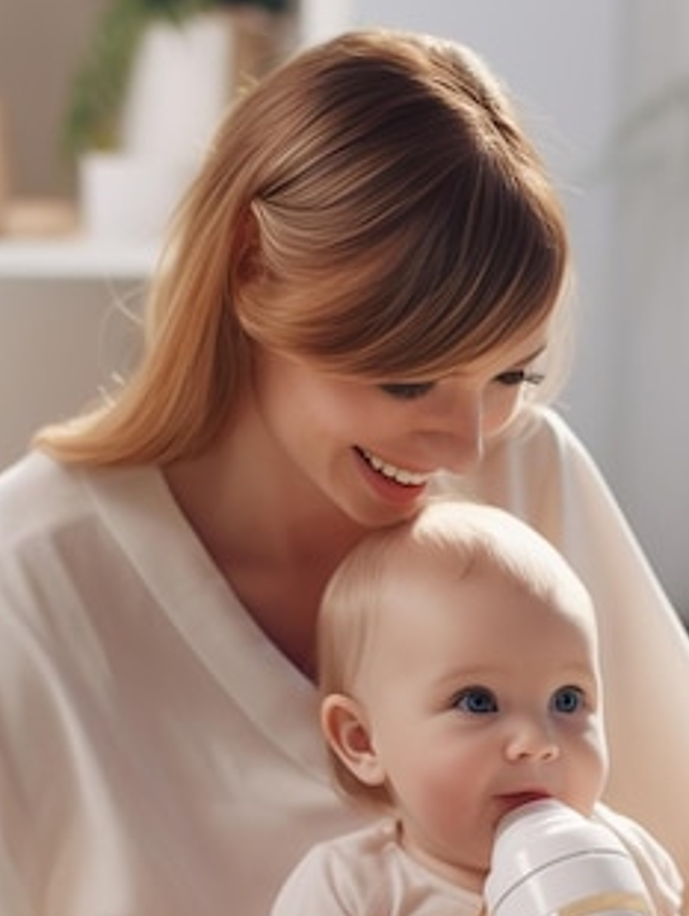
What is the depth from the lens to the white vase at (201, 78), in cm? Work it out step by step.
Opposite edges: (131, 65), (273, 65)
True size across the line of sight ≈ 17.5 cm
Size in pixels = 273 - 131 = 142 px
Focal length ≈ 2670 px
Distance = focal length * true size / size in pixels = 2670 * 17.5 / 142 = 329.0 cm
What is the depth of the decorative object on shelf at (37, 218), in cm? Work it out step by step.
Opposite edges: (0, 218), (79, 218)
True size across the line of sight ≈ 9.7 cm
Size in pixels = 79 - 0 = 79 px
Distance = focal length * true size / size in pixels = 2670 * 9.7 / 79 = 327.8 cm
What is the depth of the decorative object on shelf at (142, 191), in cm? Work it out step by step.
Opposite edges: (79, 176), (192, 176)
True size across the line of sight ≈ 13.2 cm
Size in pixels = 192 - 79 = 113 px
Distance = focal length * true size / size in pixels = 2670 * 13.2 / 113 = 311.9 cm
